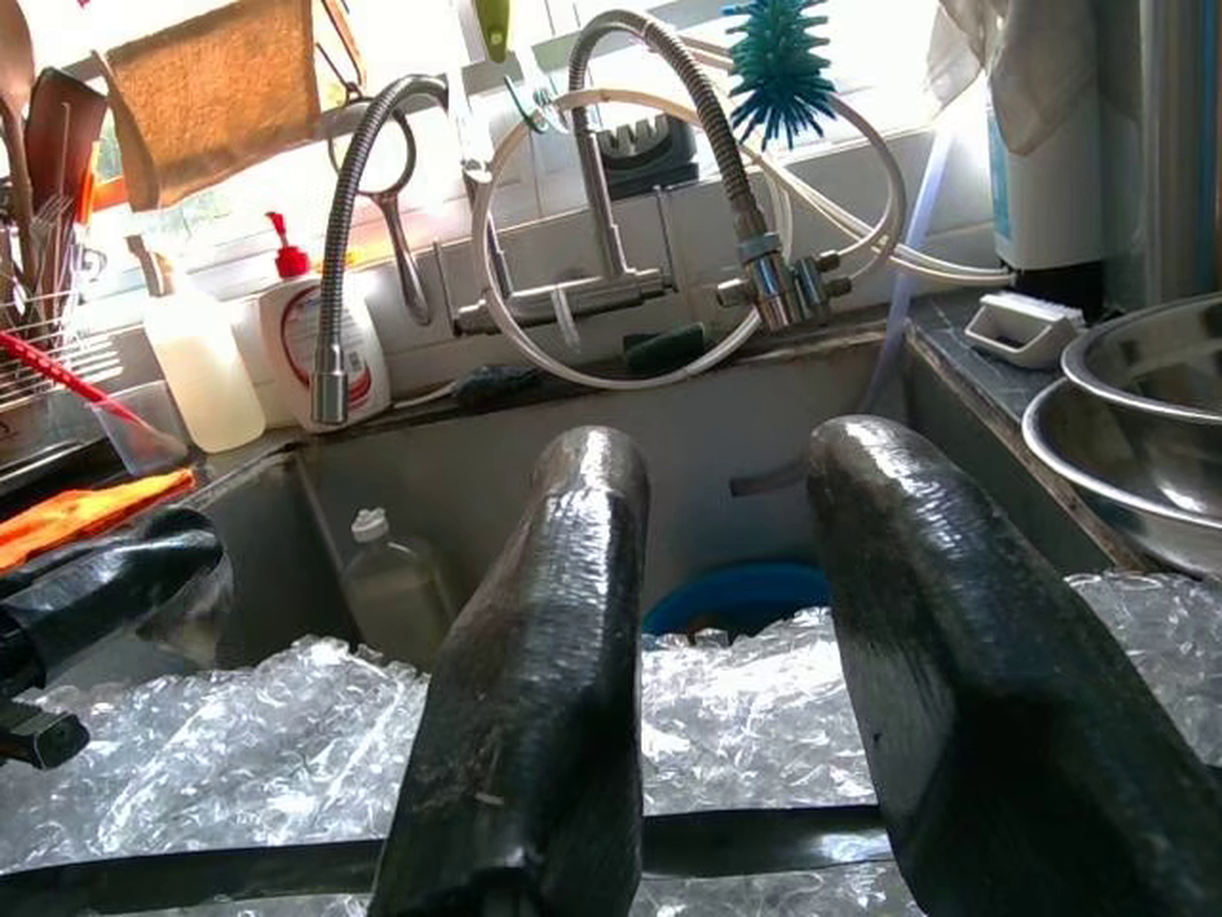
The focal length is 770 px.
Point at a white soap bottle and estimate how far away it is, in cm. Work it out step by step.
Pixel: (188, 333)
Opposite edges: (156, 352), (228, 326)
Apparent span = sqrt((228 - 156)^2 + (352 - 326)^2) = 77 px
Actual span ≈ 6.6 cm
Depth = focal length * actual span / apparent span = 770 * 6.6 / 77 = 66.0 cm
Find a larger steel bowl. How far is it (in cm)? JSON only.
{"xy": [1072, 428], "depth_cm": 23.0}
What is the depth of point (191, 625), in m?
0.276
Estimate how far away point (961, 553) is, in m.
0.065
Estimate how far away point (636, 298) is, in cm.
58.8
